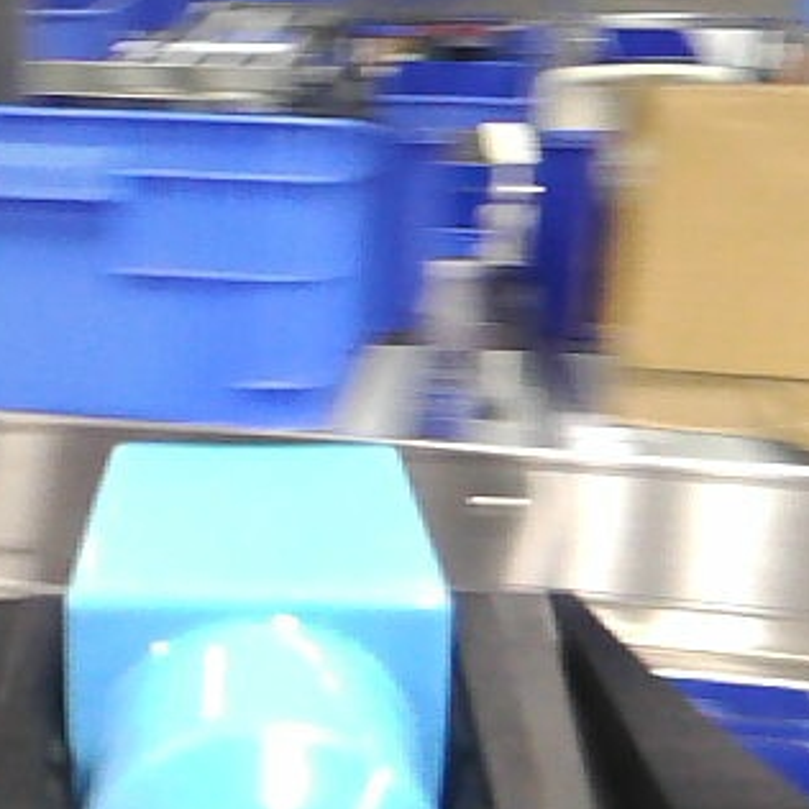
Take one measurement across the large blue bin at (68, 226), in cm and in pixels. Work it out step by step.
Actual size ≈ 15.2 cm
Edges: (61, 410), (73, 110)
Size in the image = √((73 − 61)² + (410 − 110)²) = 300 px
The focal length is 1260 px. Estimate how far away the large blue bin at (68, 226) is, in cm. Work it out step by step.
Depth = focal length × actual size / size in the image = 1260 × 15.2 / 300 = 63.8 cm
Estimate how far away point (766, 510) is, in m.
0.60
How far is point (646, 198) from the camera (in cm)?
68.7
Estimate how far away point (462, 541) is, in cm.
61.1
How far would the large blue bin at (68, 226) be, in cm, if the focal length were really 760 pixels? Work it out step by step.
Depth = focal length × actual size / size in the image = 760 × 15.2 / 300 = 38.5 cm
